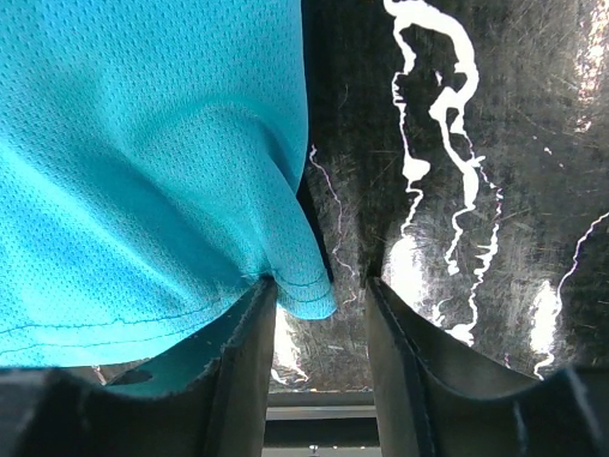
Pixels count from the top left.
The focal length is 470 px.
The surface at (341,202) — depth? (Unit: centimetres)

~13.1cm

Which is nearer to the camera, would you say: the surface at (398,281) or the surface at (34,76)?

the surface at (34,76)

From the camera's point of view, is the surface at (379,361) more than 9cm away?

yes

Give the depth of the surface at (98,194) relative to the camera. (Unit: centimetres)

~11.3cm

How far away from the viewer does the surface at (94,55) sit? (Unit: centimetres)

~9.8cm

